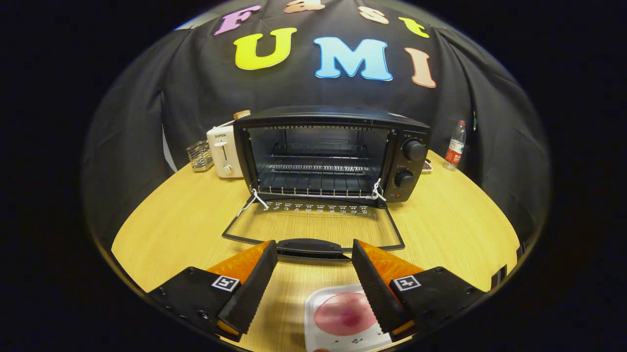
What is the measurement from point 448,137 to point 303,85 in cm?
80.3

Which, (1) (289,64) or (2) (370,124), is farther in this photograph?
(1) (289,64)

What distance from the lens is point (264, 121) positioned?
0.222 meters

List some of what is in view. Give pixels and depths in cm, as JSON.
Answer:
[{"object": "pale wooden table", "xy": [186, 220], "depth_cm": 26.3}, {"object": "white pop-up toaster", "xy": [224, 151], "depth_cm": 34.7}]

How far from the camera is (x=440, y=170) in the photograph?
43.3cm

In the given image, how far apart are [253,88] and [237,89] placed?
0.280 feet

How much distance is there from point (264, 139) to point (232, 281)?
0.321 m

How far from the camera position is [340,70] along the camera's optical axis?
530 mm

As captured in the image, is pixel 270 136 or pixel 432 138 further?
pixel 432 138

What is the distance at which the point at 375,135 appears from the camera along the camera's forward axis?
0.300 meters

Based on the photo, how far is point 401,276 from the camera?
7.2 centimetres

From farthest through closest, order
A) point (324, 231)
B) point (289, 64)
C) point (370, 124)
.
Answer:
point (289, 64) → point (324, 231) → point (370, 124)

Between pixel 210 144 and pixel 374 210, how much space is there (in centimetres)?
42.9

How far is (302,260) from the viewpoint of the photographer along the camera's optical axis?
208 mm

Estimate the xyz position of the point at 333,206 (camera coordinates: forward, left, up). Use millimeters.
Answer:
(305, -31, -52)

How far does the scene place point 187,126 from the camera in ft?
1.921

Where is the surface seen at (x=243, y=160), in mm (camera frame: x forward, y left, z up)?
(266, 133, 47)

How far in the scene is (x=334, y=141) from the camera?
46.3 centimetres
